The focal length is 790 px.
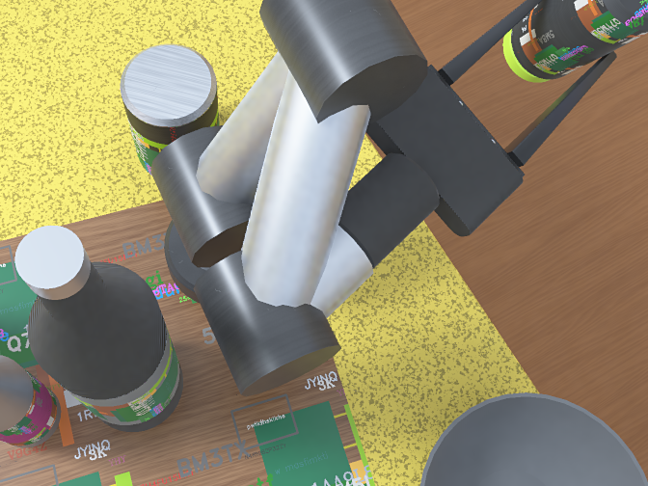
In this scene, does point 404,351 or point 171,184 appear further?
point 404,351

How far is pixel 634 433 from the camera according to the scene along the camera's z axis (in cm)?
158.2

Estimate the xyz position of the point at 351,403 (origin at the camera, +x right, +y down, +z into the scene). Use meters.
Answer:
(0.022, 0.130, 0.642)

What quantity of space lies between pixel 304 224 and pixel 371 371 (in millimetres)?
234

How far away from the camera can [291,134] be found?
0.44 metres

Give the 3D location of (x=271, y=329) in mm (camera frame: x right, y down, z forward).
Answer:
(-31, 51, 468)

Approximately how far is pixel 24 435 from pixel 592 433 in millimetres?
420

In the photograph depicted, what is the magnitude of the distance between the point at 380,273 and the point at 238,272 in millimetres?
229

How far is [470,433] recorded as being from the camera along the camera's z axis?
0.61 metres

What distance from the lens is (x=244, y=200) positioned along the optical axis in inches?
20.49

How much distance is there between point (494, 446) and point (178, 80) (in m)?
0.38

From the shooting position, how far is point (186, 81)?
608 millimetres

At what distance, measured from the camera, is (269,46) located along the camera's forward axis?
75.5cm

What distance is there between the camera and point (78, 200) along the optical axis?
0.68 m

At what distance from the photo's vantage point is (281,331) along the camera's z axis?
46.8 centimetres

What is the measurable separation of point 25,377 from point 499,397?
0.34 meters

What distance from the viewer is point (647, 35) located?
193.3 cm

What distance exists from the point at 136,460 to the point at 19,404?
0.415 ft

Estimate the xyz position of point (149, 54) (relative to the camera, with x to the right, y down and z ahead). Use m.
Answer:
(-0.135, -0.146, 0.613)
